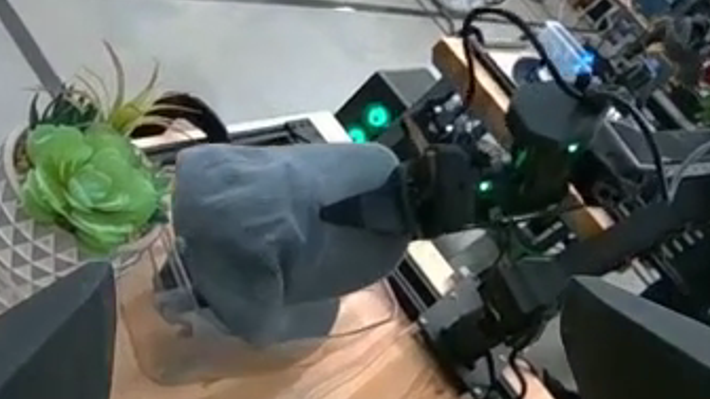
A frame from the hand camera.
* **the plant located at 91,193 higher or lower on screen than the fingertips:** higher
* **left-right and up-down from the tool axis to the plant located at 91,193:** left 16.4 cm, then down 10.5 cm
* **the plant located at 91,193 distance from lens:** 46.9 cm
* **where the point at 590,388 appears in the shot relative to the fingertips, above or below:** below
